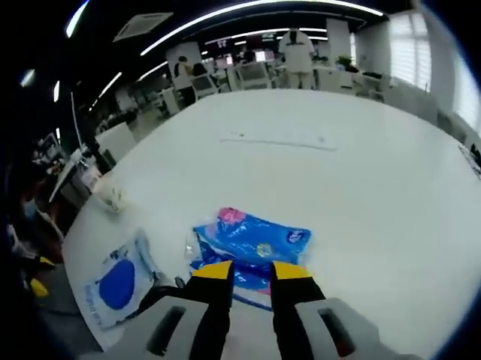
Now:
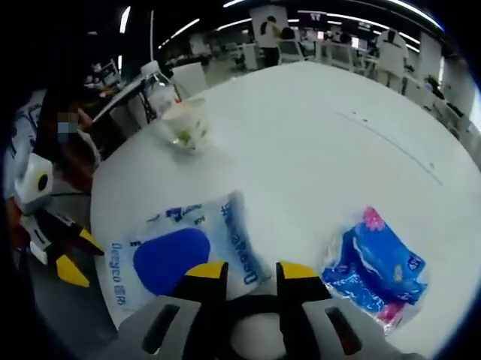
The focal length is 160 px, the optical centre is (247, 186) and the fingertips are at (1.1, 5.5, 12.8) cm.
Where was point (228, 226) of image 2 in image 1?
[139, 252]
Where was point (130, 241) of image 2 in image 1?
[95, 281]
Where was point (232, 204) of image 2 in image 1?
[137, 237]
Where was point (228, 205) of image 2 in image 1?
[136, 239]
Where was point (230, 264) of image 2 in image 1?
[143, 275]
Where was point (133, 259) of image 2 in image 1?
[99, 292]
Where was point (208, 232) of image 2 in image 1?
[131, 259]
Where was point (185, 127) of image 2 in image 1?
[106, 196]
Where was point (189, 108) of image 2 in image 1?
[106, 179]
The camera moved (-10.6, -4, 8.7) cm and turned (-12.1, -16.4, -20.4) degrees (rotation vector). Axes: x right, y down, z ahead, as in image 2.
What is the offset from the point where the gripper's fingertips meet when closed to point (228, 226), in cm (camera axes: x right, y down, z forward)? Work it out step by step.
In image 1: (139, 252)
Lens distortion: too large to triangulate
Depth: about 16.2 cm
Right of the camera: about -2.0 cm
Down from the camera: about 4.2 cm
Offset = (right, down, depth) - fingertips = (-2.0, 4.2, 16.2) - (1.1, 5.5, 12.8) = (-3.1, -1.3, 3.4) cm
Is that point where the fingertips would close? no
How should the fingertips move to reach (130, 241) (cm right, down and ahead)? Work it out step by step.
In image 1: (95, 281)
Lens distortion: too large to triangulate
Depth: about 16.9 cm
Right of the camera: about -16.4 cm
Down from the camera: about 7.7 cm
Offset = (right, down, depth) - fingertips = (-16.4, 7.7, 16.9) - (1.1, 5.5, 12.8) = (-17.5, 2.2, 4.1) cm
Is that point where the fingertips would close? no
